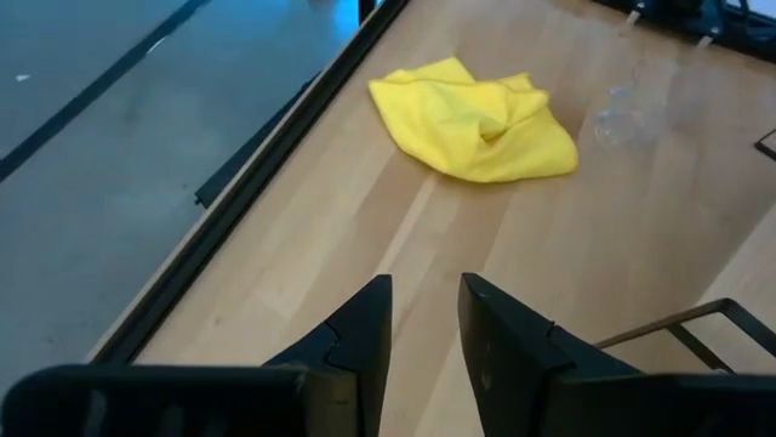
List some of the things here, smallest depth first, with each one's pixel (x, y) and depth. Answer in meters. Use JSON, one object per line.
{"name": "black metal wire frame", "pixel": [730, 308], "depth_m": 0.203}
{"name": "black metal wire frame", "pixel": [143, 321], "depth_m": 0.342}
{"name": "yellow cloth", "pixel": [461, 126], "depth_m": 0.408}
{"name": "clear plastic cup", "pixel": [626, 121], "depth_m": 0.500}

